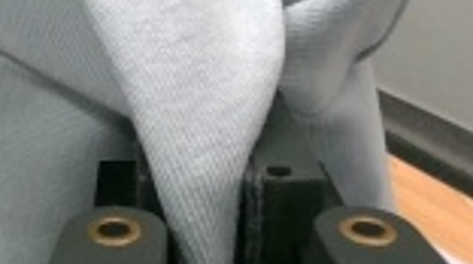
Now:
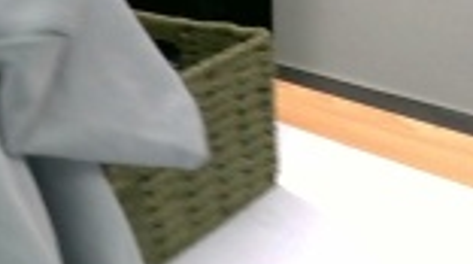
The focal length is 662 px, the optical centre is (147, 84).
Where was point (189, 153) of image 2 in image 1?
out of view
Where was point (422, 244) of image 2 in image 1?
out of view
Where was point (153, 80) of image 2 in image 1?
hidden
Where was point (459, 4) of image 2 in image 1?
out of view
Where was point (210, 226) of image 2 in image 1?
out of view
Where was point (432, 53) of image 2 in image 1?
[466, 73]
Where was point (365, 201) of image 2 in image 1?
out of view
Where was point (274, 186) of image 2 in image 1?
out of view
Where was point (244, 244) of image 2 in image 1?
out of view
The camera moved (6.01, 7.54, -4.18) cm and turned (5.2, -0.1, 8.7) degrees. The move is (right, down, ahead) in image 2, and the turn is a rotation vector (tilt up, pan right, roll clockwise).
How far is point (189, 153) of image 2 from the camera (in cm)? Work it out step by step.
Match in image 1: out of view, so can't triangulate
Depth ≈ 30.4 cm
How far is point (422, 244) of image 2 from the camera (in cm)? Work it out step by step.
Match in image 1: out of view, so can't triangulate
Depth ≈ 39.9 cm
